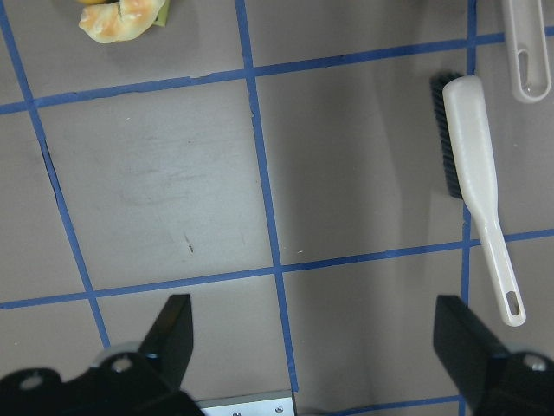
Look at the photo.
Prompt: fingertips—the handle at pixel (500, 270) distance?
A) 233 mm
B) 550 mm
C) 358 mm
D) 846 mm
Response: C)

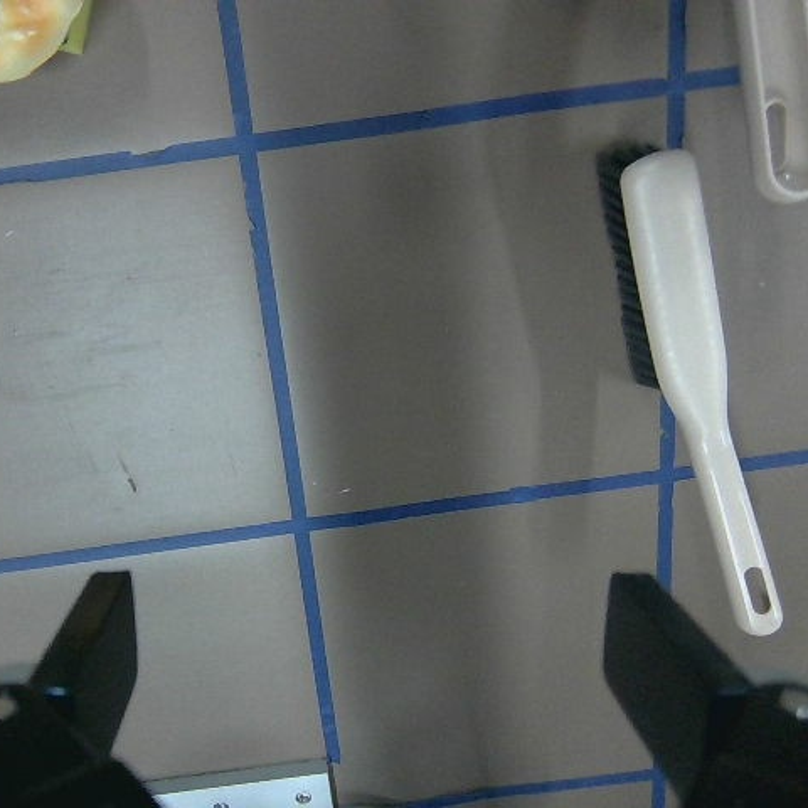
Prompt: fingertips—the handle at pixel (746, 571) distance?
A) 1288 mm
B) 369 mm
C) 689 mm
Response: B)

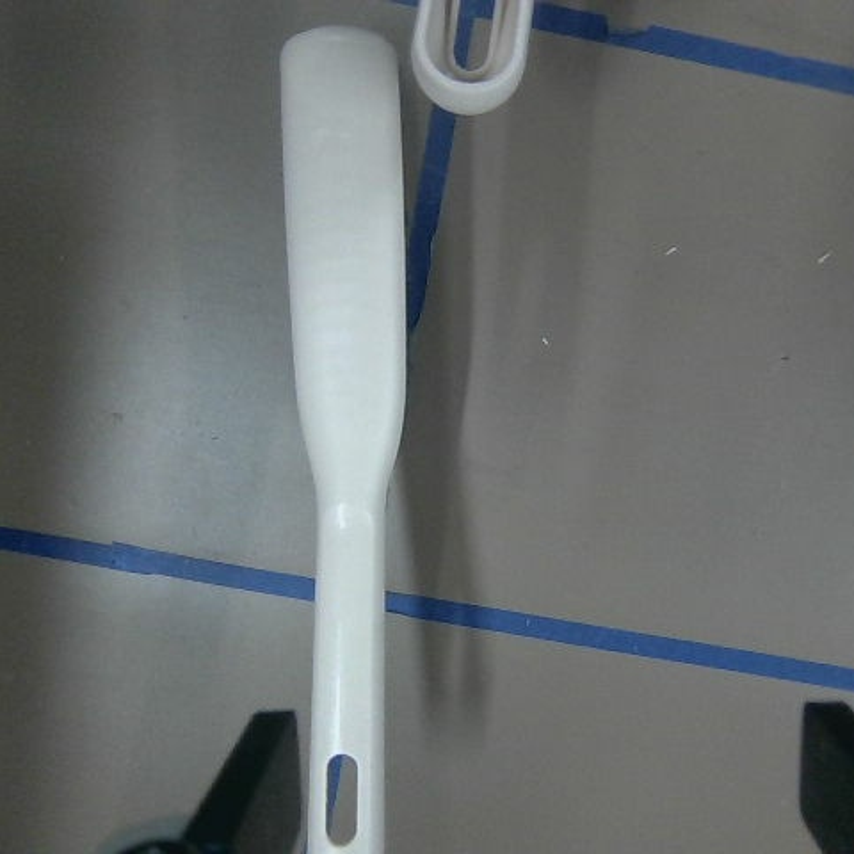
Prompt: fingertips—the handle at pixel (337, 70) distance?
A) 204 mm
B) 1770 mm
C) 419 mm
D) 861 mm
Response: A)

